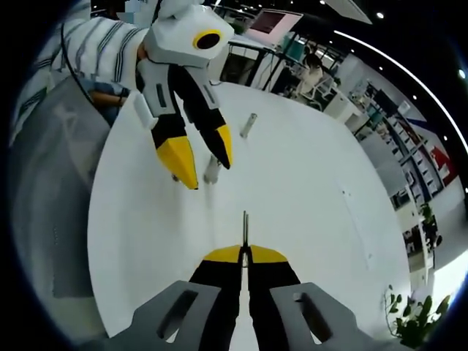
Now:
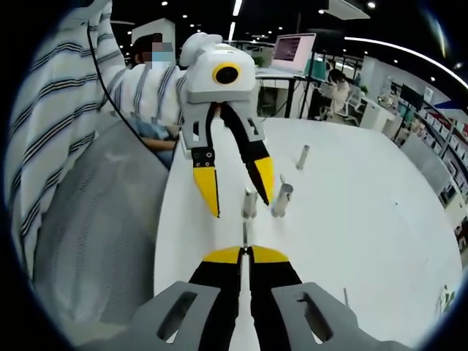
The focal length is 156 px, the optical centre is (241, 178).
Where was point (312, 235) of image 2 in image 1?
[244, 205]
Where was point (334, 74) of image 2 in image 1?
[310, 58]
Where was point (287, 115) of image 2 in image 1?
[247, 84]
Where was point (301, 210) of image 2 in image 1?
[236, 179]
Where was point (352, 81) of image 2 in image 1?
[328, 71]
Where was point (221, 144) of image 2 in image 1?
hidden
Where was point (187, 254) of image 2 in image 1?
[116, 214]
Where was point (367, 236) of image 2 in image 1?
[306, 217]
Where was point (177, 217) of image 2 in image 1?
[110, 175]
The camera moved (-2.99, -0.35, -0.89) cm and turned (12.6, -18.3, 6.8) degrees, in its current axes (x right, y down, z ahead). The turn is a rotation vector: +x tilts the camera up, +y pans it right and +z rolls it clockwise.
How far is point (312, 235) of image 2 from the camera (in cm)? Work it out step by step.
Same point in image 1: (244, 205)
Lens distortion: too large to triangulate
Estimated depth: about 23.0 cm
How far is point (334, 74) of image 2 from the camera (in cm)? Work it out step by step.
Same point in image 1: (310, 58)
Lens distortion: too large to triangulate
Estimated depth: about 147.7 cm
